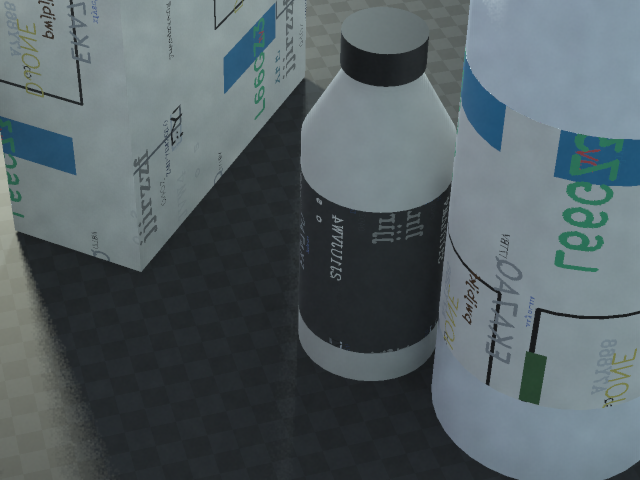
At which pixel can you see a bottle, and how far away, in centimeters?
(374,203), 50.4 centimeters

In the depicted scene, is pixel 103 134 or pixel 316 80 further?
pixel 316 80

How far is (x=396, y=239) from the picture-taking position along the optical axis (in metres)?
0.515

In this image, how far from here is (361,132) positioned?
49.5 cm

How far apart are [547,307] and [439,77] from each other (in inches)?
10.80

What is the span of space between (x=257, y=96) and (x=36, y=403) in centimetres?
19.3

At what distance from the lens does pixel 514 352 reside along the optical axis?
0.487m

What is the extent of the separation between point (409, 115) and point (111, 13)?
0.388 ft

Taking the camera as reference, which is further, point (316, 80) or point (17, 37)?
point (316, 80)

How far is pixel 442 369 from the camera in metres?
0.530

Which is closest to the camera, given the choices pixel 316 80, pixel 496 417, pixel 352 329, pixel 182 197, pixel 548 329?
pixel 548 329

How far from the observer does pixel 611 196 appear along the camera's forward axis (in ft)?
1.431

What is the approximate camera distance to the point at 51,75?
21.99 inches

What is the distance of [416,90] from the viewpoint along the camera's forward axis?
0.495 m

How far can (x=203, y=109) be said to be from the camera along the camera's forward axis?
61.7 centimetres

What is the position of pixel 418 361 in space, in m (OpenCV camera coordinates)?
(0.038, 0.047, 0.564)

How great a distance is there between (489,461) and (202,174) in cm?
19.2

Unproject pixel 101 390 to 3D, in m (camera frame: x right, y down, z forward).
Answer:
(-0.084, 0.058, 0.554)
